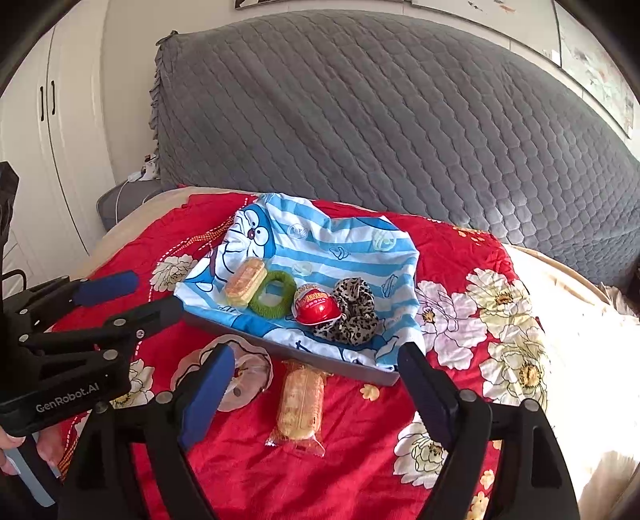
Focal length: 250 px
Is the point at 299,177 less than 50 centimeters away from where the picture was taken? no
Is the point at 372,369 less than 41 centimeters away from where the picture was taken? yes
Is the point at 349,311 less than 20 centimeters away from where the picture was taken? no
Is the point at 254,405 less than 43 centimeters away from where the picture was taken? yes
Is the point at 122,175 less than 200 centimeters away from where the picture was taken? yes
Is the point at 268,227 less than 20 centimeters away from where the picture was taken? no
